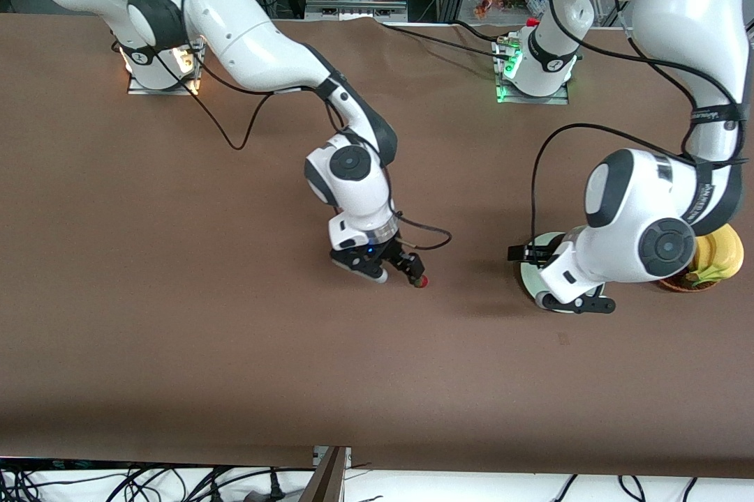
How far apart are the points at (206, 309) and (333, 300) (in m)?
0.298
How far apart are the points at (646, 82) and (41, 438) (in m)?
1.749
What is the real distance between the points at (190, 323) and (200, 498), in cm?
36.6
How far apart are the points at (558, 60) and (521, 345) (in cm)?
70.7
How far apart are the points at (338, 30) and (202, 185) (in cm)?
60.3
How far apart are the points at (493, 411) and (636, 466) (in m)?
0.309
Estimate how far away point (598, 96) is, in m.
1.251
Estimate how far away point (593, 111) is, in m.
1.232
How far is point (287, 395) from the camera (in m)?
1.000
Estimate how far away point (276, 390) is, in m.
1.004
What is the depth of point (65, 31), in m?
1.323
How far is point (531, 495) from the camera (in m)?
0.945
